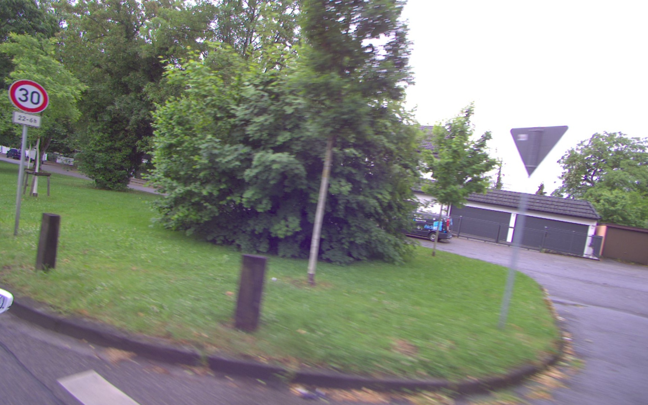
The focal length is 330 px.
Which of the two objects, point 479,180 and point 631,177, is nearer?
point 479,180

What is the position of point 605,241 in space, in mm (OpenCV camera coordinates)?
(20790, 2160, 24750)

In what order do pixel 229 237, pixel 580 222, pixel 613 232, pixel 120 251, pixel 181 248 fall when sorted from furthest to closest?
pixel 580 222 → pixel 613 232 → pixel 229 237 → pixel 181 248 → pixel 120 251

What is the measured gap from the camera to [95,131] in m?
23.9

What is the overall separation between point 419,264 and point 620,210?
1261 inches

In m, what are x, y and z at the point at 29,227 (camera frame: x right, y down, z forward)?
(-6.78, 0.34, 7.64)

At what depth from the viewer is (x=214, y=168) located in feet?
28.1

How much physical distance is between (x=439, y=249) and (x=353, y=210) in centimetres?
953

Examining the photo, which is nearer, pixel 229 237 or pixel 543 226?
pixel 229 237

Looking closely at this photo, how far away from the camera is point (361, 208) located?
10.4 meters

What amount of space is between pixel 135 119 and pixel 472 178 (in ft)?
67.7

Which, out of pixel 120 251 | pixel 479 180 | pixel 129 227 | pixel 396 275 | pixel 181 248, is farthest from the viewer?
pixel 479 180

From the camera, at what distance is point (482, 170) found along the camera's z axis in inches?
569

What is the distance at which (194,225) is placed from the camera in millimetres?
10799

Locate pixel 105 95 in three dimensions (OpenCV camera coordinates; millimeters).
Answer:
(-14591, -7437, 22130)

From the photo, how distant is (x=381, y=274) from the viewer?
845cm

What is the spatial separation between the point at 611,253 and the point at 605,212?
34.2ft

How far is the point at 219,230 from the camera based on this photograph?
931 centimetres

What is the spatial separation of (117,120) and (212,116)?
20.0m

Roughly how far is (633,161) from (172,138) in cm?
5425

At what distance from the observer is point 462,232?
31.4 meters

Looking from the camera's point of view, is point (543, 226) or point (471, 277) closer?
point (471, 277)

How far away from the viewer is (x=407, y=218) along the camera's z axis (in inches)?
469
